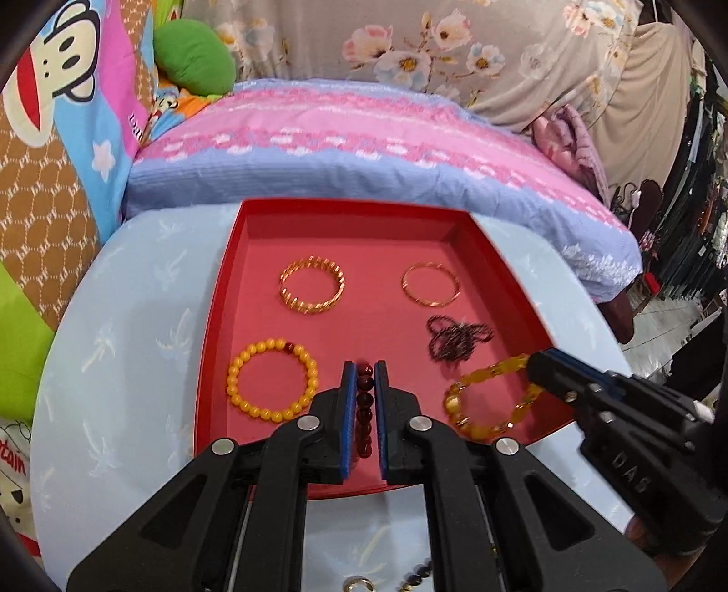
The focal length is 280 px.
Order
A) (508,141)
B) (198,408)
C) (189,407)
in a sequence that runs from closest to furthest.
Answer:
(198,408)
(189,407)
(508,141)

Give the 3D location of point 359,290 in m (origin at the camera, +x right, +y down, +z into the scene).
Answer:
(-0.004, -0.005, 0.249)

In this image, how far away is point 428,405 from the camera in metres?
0.187

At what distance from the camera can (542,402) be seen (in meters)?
0.180

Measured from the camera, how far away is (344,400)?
0.089 m

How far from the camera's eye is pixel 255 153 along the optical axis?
341mm

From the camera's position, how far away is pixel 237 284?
0.717ft

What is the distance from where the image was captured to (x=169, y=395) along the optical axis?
155 mm

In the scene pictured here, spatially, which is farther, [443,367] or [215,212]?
[215,212]

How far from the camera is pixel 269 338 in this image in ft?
0.660

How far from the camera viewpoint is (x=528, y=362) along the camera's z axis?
139 mm

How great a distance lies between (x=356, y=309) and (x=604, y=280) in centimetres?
62.9

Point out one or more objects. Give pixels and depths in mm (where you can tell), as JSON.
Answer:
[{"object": "yellow bracelet", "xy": [494, 403]}, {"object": "red tray", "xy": [219, 328], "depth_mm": 163}, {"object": "orange bead bracelet", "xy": [272, 385]}]

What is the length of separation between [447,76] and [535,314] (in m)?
1.117

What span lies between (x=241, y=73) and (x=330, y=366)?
3.591ft

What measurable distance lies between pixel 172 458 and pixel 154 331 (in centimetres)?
10.8

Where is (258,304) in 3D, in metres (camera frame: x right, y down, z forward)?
(-0.088, 0.007, 0.220)

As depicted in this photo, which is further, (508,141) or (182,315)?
(508,141)
